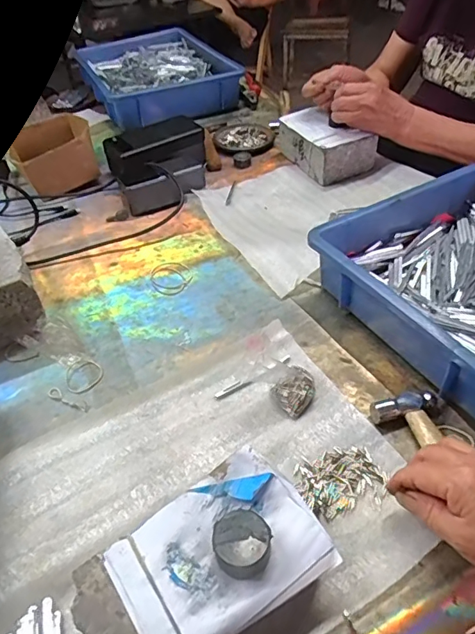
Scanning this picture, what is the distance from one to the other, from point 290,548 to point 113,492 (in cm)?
15.4

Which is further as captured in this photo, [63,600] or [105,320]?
[105,320]

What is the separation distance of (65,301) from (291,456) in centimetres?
33.3

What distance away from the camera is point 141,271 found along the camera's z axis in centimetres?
62.6

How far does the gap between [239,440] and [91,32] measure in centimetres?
208.7

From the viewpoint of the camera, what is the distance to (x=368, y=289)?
1.582 ft

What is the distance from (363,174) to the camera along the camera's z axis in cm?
76.5

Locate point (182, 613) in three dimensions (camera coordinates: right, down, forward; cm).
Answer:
(-3.5, 18.8, 30.8)

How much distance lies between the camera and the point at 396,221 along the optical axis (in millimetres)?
602

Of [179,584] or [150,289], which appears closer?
[179,584]

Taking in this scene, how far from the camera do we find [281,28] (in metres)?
2.08

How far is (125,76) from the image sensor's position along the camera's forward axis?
3.495 feet

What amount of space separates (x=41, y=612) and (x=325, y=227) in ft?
1.45

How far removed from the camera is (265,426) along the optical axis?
17.71 inches

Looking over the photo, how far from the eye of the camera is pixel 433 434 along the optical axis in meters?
0.43

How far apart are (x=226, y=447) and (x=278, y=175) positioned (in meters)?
0.49

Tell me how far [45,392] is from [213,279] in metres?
0.24

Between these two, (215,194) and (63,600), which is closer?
(63,600)

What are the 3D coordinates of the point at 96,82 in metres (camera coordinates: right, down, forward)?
(-0.282, -0.470, 0.959)

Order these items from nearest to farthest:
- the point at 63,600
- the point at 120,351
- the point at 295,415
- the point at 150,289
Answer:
the point at 63,600 < the point at 295,415 < the point at 120,351 < the point at 150,289

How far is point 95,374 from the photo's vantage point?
50.7cm

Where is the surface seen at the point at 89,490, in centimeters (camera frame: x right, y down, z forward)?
(-12.3, 14.4, 40.1)

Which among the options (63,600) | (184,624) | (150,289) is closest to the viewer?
(184,624)
